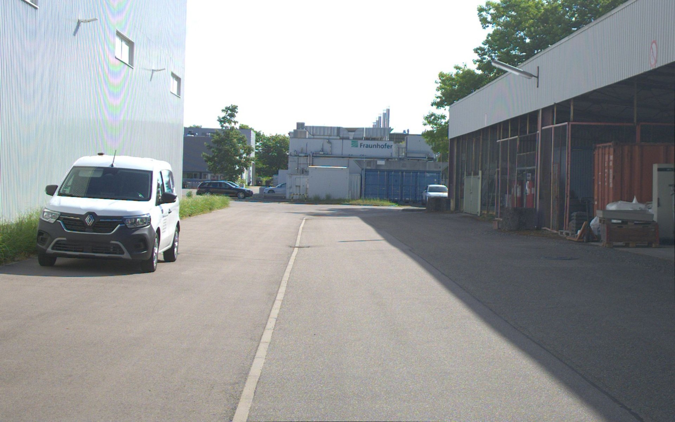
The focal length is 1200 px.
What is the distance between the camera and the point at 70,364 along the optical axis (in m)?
9.76

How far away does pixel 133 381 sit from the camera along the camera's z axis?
30.0 ft

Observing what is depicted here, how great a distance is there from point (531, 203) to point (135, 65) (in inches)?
617

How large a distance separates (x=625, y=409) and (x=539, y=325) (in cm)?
471

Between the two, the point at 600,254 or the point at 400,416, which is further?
the point at 600,254

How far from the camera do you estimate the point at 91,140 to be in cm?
3694

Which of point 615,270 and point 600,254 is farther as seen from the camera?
point 600,254

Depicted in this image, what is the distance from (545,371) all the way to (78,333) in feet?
14.9

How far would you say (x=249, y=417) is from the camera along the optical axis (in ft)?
26.6

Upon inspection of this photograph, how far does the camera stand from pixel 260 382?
947 cm

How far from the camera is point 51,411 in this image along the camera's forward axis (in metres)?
7.88

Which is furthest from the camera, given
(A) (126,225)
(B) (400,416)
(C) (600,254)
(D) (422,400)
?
(C) (600,254)

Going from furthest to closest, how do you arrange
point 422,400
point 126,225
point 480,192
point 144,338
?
point 480,192
point 126,225
point 144,338
point 422,400

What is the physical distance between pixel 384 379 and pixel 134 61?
119 feet

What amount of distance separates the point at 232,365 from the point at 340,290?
6.94 m

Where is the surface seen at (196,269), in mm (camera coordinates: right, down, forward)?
(-2314, 1032, 20067)

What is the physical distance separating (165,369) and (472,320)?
4.47m

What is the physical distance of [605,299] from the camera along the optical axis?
15.6 metres

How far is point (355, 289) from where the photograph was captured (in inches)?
689

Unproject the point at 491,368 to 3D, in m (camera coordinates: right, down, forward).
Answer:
(1.28, 1.32, 9.88)

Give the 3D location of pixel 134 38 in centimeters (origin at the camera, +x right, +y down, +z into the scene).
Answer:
(-756, -625, 4522)

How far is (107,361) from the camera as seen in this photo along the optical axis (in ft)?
33.1

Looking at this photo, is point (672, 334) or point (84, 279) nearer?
point (672, 334)
